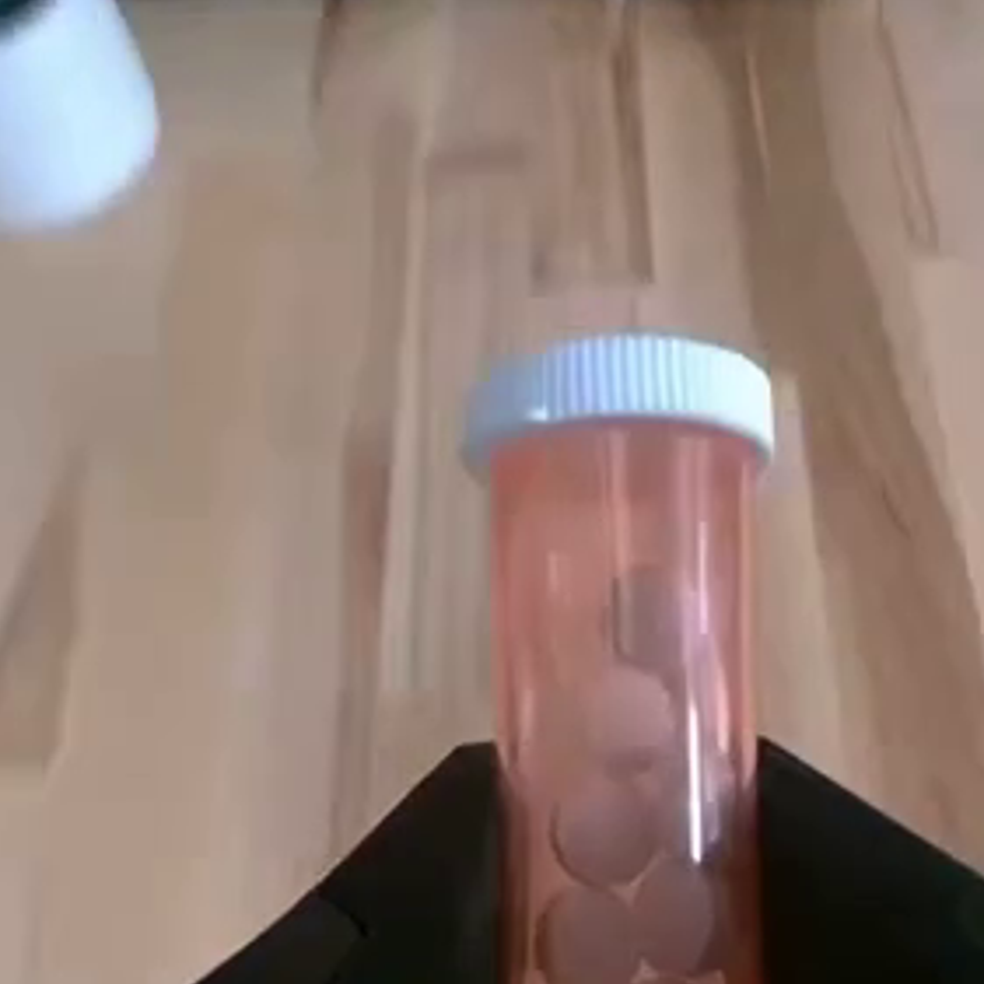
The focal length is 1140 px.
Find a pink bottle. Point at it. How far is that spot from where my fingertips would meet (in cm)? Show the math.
Where the fingertips would meet: at (623, 783), depth ≈ 10.9 cm
Pink bottle: at (618, 428), depth ≈ 9.3 cm
Forward = object depth − fingertip depth = 9.3 − 10.9 = -1.6 cm
Right of the fingertips ≈ -0.2 cm
Down from the fingertips ≈ -3.2 cm
Distance = √(forward² + right² + down²) = √((-1.6)² + (-0.2)² + (-3.2)²) = 3.6 cm
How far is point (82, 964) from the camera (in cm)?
29.8
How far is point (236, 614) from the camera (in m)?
0.343
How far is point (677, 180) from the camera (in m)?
0.411
